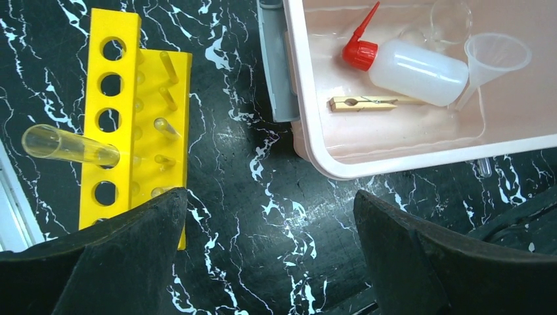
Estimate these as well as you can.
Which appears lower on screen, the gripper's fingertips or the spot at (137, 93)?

In the photo, the gripper's fingertips appear lower than the spot at (137, 93).

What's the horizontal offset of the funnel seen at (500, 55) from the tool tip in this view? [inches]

11.1 inches right, approximately.

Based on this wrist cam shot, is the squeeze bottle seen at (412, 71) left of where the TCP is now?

No.

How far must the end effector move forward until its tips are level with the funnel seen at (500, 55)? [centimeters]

Still 23.9 centimeters.

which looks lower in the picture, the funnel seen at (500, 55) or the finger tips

In the picture, the finger tips appear lower than the funnel seen at (500, 55).

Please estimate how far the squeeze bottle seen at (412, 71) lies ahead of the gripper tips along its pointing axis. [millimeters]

Around 217 millimeters forward.

